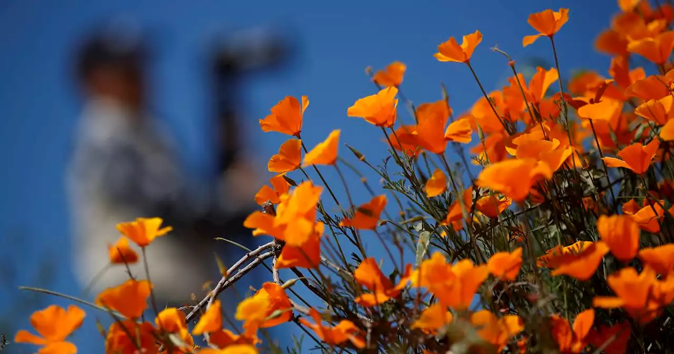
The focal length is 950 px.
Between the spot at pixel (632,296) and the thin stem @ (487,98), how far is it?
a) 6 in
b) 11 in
b) 11 in
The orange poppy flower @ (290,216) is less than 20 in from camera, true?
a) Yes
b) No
b) No
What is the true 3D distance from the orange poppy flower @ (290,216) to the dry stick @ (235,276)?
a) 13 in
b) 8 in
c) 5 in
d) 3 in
c) 5 in
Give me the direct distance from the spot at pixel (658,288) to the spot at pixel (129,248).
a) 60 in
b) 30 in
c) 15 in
c) 15 in
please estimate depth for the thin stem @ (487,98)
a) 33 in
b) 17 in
a) 33 in
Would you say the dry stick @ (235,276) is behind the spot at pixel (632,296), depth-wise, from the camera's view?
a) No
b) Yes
b) Yes
